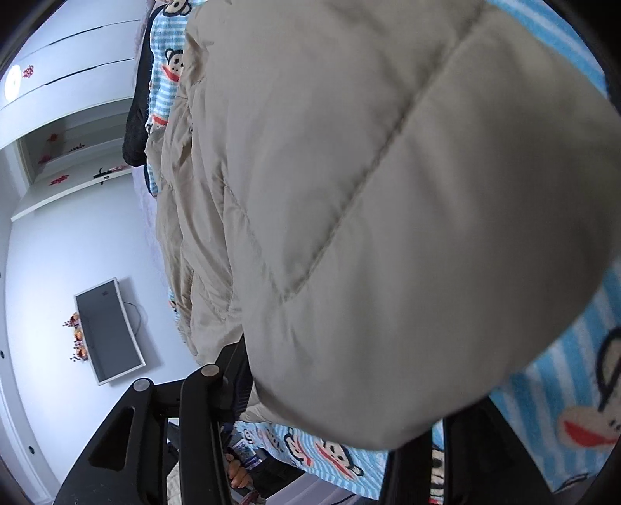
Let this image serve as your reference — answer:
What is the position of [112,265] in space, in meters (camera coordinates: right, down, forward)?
(-1.620, 0.006, 1.531)

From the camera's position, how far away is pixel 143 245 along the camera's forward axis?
176.2 cm

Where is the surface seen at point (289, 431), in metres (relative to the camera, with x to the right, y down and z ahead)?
(-0.023, 0.257, 0.303)

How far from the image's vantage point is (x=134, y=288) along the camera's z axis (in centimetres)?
155.3

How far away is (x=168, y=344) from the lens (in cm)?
148.3

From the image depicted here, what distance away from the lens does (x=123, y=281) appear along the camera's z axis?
1531mm

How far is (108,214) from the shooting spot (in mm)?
1688

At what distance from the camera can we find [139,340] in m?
1.389

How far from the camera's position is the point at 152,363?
4.443 feet

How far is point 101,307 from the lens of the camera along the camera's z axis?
1347 mm

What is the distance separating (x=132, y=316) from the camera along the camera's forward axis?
1.445 m
